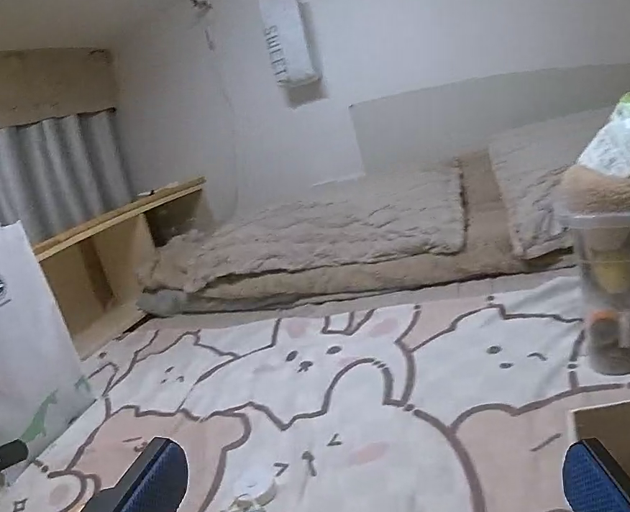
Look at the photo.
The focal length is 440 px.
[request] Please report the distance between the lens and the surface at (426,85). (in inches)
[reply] about 46.2in
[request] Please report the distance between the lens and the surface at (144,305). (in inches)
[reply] about 45.5in
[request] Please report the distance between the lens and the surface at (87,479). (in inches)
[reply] about 20.9in
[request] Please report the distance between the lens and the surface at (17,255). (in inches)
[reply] about 25.8in
